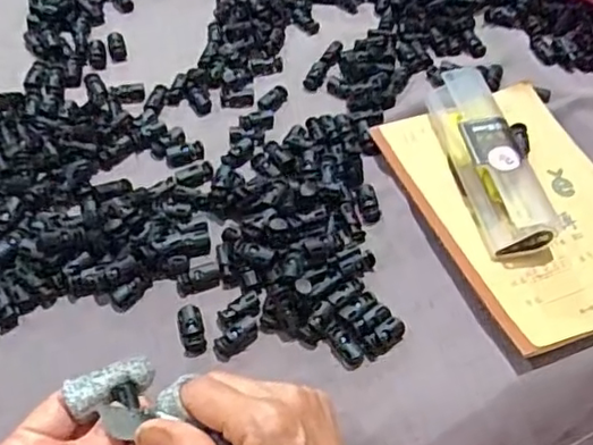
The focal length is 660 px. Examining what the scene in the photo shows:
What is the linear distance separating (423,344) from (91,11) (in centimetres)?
40.6

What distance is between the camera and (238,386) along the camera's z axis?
331 millimetres

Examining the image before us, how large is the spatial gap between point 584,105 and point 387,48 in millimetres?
169

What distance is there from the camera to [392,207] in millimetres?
468

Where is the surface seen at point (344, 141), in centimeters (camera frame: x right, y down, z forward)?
(3.6, -6.1, 49.9)

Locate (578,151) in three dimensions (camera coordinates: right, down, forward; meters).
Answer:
(0.212, -0.053, 0.489)

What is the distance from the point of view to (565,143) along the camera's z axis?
0.496 meters

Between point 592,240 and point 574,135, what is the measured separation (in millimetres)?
95

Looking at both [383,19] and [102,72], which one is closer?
[102,72]

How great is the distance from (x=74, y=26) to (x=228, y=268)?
284 mm

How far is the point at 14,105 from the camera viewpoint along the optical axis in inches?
19.74

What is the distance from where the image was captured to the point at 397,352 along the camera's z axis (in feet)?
1.326

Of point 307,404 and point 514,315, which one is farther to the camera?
point 514,315

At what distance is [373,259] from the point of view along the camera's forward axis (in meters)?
0.435

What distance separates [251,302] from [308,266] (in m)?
0.043

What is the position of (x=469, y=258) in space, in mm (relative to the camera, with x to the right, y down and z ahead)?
(116, 24, 438)

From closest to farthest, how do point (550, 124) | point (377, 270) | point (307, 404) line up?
point (307, 404), point (377, 270), point (550, 124)

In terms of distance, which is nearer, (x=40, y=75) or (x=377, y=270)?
(x=377, y=270)

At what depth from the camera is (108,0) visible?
0.597 m

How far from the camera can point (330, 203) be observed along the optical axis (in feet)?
1.491

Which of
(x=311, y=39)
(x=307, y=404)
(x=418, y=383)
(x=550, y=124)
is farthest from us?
(x=311, y=39)

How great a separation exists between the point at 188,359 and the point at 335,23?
0.351 meters

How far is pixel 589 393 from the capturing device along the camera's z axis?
414 mm
